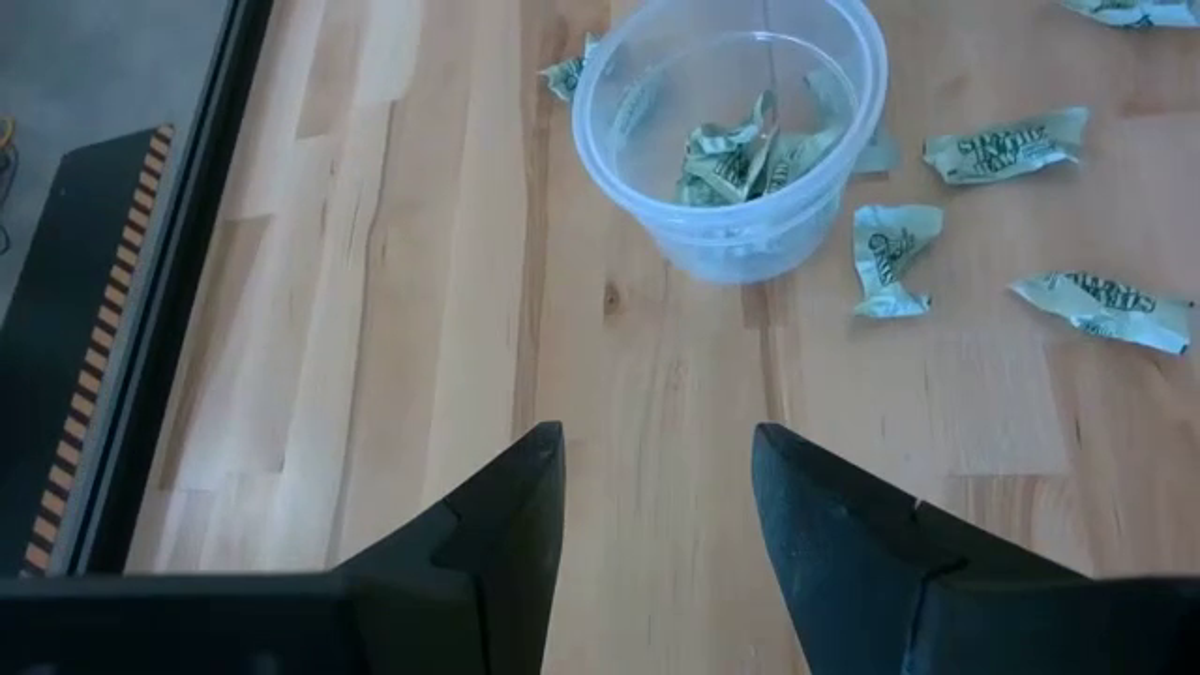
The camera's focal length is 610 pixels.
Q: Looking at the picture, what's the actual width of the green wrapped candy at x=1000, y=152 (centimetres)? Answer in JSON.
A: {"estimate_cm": 2.3}
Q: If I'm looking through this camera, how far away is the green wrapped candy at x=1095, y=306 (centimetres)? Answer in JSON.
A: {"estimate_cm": 21.6}
